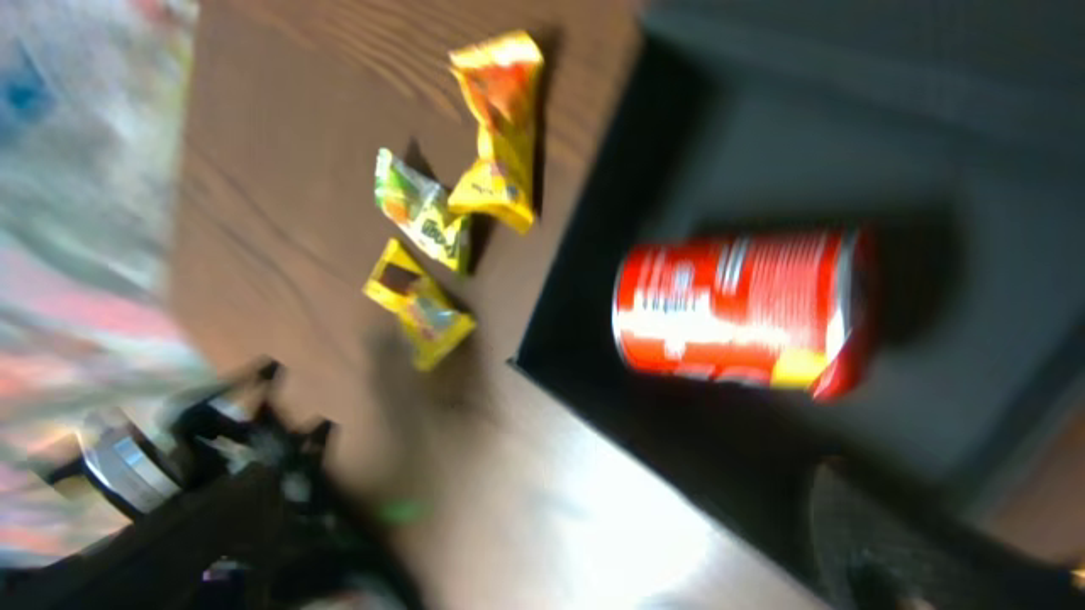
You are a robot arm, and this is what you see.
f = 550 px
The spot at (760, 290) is 0.071 meters above the tabletop.
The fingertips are 0.234 meters off the tabletop.
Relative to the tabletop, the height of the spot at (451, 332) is 0.016 meters.
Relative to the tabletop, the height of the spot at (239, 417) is 0.121 meters.
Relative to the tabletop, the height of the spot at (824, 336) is 0.073 meters.
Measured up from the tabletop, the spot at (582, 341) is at 0.026 meters.
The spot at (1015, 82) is 0.079 meters above the tabletop.
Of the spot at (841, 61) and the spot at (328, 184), the spot at (328, 184) is lower.
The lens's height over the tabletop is 0.306 meters.
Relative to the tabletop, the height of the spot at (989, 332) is 0.000 meters.
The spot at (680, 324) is 0.072 meters above the tabletop.
